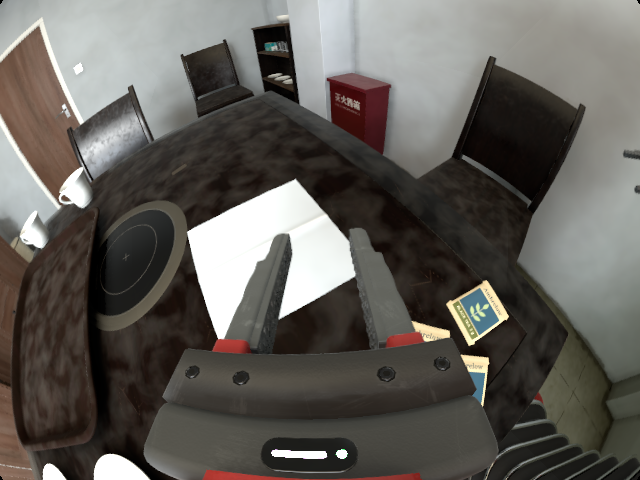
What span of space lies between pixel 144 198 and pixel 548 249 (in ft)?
5.064

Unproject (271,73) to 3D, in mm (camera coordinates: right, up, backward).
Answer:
(-508, 1745, -2056)

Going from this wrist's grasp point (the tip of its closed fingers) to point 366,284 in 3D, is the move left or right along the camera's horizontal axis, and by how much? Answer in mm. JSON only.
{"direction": "right", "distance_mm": 20}

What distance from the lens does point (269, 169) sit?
1.218ft

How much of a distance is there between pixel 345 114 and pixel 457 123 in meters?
0.688

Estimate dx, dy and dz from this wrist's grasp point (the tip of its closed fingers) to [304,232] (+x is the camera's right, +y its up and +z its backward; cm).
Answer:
(-1.9, 1.0, -11.9)

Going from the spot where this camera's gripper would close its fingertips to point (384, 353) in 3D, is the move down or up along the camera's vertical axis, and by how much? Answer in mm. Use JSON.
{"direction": "down", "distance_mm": 29}

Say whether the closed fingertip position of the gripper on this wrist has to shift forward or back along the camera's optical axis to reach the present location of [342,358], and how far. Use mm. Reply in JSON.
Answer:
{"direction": "back", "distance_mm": 111}

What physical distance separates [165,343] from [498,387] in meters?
0.353

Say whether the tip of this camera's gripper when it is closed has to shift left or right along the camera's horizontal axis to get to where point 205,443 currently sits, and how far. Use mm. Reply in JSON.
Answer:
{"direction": "left", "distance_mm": 25}

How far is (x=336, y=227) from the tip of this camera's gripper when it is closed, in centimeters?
12.3

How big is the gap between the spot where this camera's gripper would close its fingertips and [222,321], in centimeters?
14.4

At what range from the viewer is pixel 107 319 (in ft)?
0.738

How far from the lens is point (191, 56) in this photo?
4.594 ft

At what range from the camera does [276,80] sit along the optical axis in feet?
6.122

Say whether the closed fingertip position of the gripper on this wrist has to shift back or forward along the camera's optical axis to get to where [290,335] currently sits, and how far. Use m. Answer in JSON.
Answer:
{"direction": "forward", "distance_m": 0.047}

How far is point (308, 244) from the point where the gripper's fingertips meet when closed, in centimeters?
11.0

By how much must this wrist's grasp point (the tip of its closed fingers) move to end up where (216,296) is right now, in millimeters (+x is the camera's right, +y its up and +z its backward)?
(-115, -61, -76)

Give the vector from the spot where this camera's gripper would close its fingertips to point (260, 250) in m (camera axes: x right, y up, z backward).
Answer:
(-0.070, -0.011, -0.107)

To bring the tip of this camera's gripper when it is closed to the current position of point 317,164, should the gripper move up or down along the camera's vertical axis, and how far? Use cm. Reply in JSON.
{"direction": "up", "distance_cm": 12.1}
